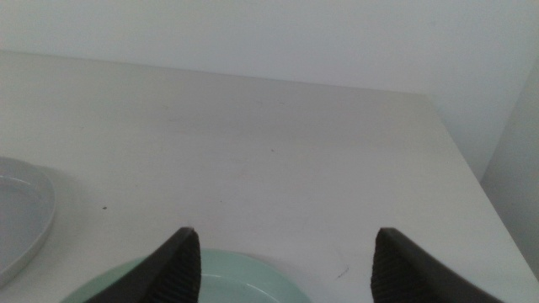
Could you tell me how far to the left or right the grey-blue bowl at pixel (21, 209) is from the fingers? Left: 22.4 centimetres.
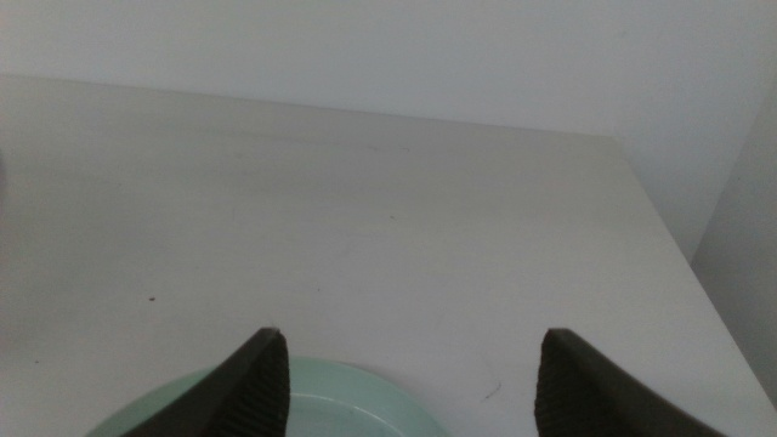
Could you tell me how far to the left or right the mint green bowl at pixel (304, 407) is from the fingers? Left: 5.0 centimetres.
